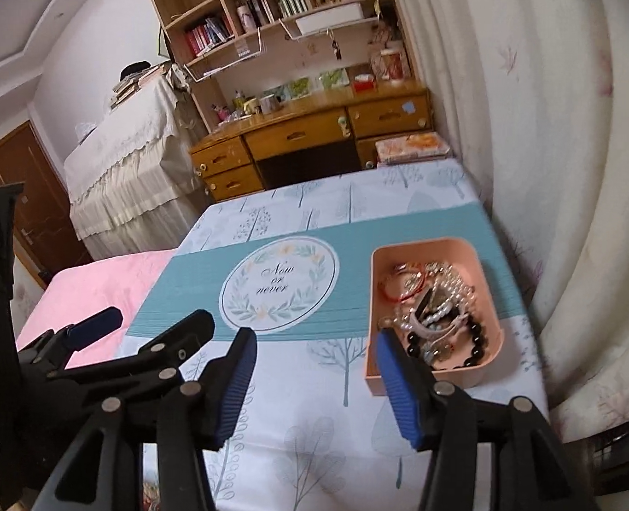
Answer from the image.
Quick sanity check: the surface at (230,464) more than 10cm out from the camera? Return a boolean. true
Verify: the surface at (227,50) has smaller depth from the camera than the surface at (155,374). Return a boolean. false
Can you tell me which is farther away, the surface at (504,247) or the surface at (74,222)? surface at (74,222)
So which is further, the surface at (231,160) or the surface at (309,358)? surface at (231,160)
